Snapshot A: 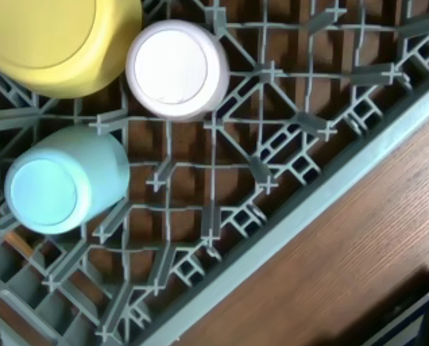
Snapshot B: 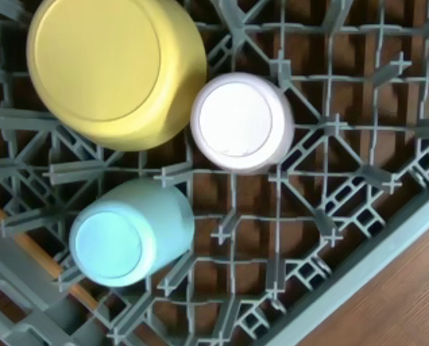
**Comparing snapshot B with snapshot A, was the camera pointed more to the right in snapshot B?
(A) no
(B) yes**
A

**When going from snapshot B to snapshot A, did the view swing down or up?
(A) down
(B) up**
A

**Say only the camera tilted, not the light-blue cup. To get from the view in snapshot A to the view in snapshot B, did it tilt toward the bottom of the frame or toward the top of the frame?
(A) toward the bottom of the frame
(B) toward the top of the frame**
B

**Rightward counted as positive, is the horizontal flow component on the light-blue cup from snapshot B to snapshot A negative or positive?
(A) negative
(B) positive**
A

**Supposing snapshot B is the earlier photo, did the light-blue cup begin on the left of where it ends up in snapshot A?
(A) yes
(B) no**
B

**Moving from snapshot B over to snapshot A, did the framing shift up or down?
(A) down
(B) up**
A

